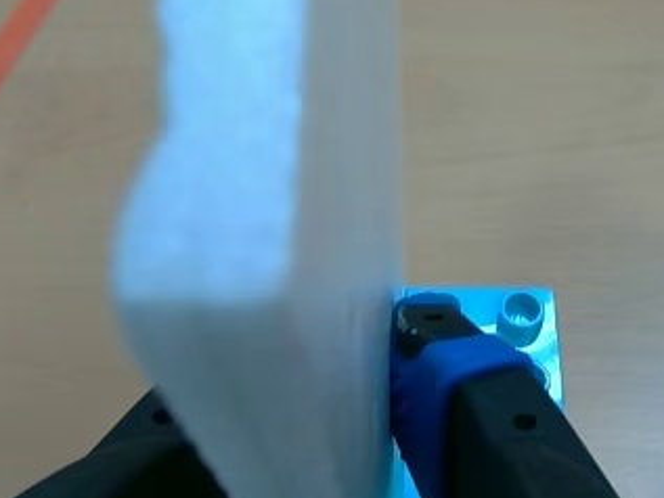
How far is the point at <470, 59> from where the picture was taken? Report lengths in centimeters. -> Approximately 31.6 centimeters
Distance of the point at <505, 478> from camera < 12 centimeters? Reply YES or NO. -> YES
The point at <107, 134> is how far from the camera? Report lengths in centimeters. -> Approximately 34.2 centimeters
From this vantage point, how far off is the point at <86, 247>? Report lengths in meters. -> Approximately 0.304 meters
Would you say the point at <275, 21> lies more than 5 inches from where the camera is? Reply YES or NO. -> NO
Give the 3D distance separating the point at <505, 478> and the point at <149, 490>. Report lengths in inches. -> Approximately 1.5 inches
